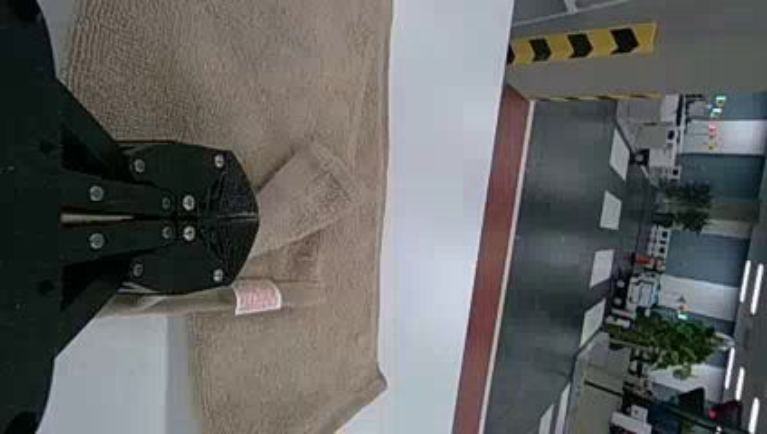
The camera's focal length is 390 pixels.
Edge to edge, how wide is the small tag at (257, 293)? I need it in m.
0.018m
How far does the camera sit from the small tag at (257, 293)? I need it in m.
0.237m
